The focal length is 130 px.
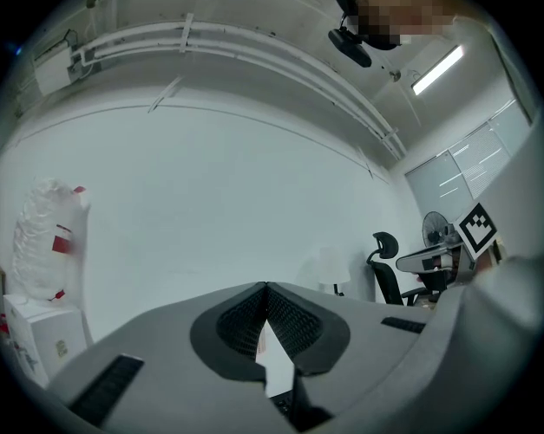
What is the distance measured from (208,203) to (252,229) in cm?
24.5

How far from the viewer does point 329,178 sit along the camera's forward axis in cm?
106.2

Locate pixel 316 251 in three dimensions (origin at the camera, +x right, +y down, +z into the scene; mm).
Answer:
(258, 203, 729)

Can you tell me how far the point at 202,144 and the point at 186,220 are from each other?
19.06 inches

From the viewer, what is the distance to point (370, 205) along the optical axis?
1.253 metres

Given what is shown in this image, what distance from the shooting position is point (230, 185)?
65.5 cm

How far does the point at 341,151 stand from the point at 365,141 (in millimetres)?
1814

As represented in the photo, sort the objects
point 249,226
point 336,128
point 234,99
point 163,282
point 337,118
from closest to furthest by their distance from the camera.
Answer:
point 163,282
point 249,226
point 234,99
point 336,128
point 337,118

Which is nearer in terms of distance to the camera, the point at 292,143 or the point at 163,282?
the point at 163,282

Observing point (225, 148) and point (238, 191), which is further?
point (225, 148)

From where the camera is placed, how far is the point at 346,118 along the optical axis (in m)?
2.145

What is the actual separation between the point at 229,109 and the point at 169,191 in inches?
34.39

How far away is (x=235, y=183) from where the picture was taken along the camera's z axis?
2.208 feet

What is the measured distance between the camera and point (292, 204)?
2.560ft

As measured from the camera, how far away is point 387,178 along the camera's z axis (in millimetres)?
2107

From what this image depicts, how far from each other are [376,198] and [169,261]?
2.073 m

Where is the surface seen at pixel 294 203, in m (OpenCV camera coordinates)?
(0.138, -0.085, 0.789)

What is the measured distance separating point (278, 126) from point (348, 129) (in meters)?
1.980

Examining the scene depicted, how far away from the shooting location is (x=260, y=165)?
788 millimetres

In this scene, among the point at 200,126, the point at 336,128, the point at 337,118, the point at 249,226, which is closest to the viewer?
the point at 249,226

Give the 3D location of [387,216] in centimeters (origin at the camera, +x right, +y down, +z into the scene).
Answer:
(154.1, -1.2, 142.2)

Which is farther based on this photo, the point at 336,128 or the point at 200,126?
the point at 336,128

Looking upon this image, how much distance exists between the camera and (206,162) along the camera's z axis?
645 mm
